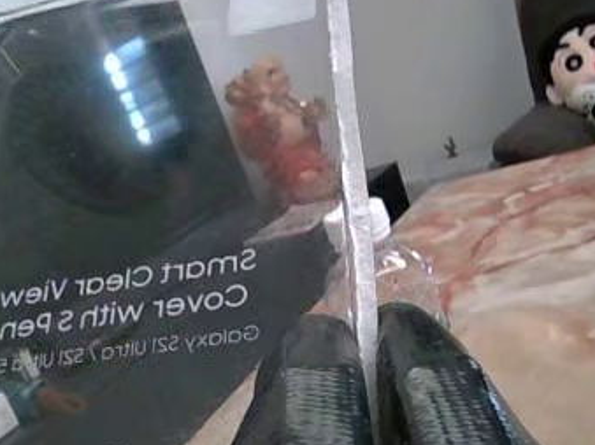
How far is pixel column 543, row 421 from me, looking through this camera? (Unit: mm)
About 358 millimeters.
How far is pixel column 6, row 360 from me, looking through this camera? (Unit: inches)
About 4.9 inches.
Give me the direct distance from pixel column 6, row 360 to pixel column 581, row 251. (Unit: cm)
About 51.2 centimeters.
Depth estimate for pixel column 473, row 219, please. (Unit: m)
About 0.749 meters.
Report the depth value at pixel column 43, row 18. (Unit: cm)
About 15.6 centimeters.
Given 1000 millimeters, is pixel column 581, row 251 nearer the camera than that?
Yes.
